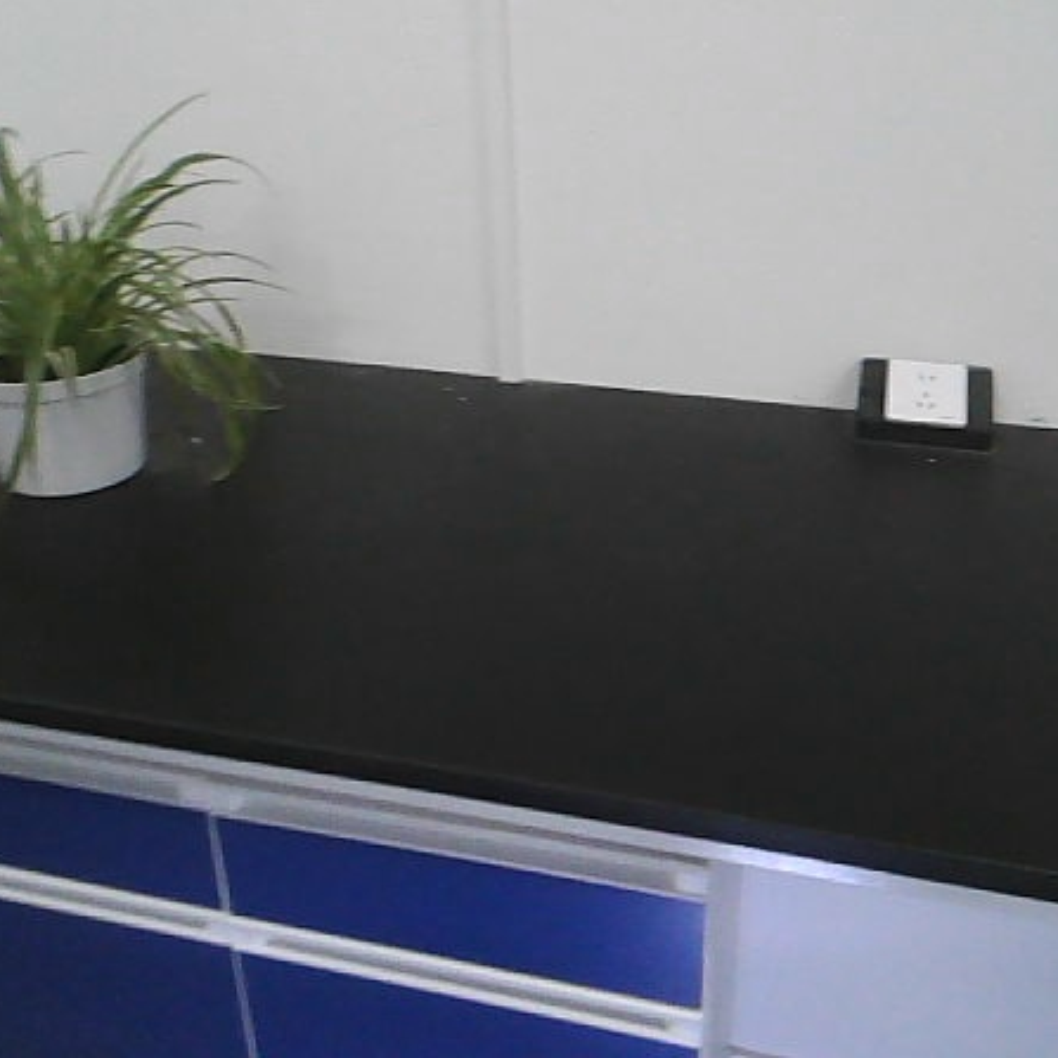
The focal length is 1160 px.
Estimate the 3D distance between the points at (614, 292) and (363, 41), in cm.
40.3
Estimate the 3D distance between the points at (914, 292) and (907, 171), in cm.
13.3
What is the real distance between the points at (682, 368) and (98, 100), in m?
0.795
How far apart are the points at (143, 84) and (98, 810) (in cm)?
91.4
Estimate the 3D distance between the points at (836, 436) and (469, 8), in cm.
62.4
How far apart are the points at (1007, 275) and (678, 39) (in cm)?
44.6
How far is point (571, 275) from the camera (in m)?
1.387
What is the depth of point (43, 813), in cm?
92.7
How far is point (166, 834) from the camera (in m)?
0.900
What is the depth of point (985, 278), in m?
1.294
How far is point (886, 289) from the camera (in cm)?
131.5
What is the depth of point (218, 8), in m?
1.358
